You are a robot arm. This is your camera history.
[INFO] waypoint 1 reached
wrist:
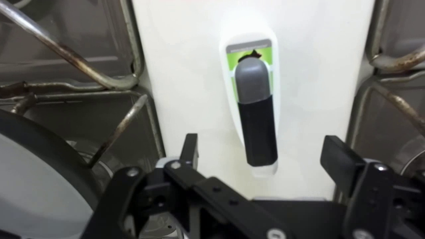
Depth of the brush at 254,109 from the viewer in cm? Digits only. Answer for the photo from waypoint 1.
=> 14.2
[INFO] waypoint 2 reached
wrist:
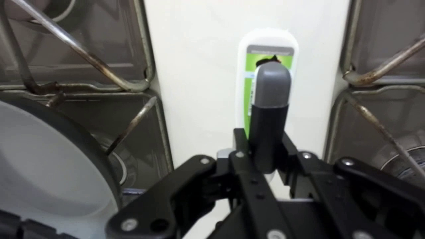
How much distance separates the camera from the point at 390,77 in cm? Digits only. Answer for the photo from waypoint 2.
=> 21.6
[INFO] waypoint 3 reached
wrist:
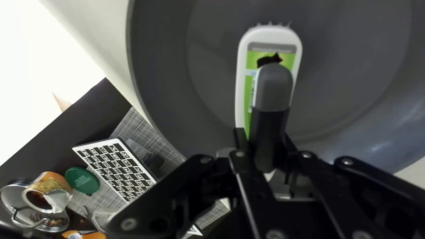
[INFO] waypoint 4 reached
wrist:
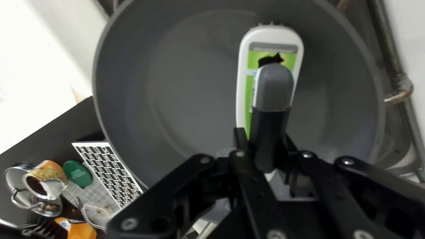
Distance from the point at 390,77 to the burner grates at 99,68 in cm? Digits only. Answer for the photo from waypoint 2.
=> 25.3
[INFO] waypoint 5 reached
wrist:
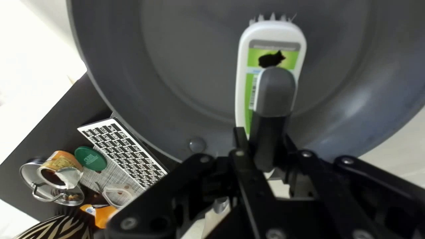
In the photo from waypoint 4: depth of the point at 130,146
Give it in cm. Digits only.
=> 22.5
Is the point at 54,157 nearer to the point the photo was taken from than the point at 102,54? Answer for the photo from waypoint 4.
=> no
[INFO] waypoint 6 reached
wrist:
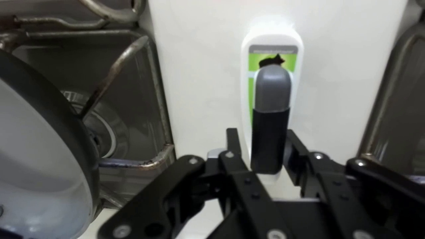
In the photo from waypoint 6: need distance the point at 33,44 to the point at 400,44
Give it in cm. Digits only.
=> 28.7
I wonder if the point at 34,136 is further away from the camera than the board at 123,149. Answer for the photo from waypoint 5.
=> yes
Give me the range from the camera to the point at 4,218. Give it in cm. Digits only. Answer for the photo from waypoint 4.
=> 97.3
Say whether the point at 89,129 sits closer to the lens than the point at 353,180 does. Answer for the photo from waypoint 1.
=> no
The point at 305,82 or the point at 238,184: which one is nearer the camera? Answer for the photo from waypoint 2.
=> point at 238,184
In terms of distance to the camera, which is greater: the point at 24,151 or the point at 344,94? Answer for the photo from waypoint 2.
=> point at 24,151
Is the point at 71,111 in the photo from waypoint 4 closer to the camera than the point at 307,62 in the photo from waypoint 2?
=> no
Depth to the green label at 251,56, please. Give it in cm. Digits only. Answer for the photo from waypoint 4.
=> 14.9
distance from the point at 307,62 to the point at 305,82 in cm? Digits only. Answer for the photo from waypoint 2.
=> 1.8
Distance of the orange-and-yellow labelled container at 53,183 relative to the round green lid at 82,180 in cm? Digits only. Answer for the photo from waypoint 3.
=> 6.7
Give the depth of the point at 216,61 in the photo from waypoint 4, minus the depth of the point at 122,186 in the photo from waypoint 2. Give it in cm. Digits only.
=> -13.6
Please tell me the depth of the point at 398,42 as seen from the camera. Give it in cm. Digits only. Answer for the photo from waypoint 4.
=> 19.1
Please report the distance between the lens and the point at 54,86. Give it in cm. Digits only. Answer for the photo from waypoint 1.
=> 21.3
